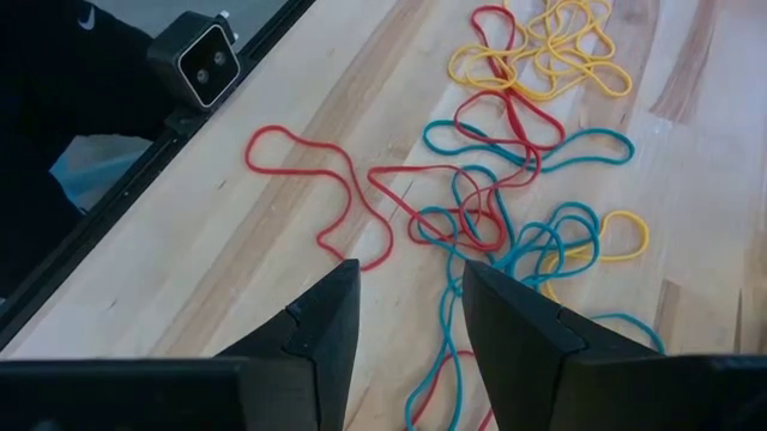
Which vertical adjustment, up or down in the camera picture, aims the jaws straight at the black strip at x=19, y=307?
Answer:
Looks like down.
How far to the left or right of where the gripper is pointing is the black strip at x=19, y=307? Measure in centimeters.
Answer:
21.6 cm to the left, more or less.
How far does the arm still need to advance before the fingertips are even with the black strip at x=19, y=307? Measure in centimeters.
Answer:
9.1 cm from the fingertips.
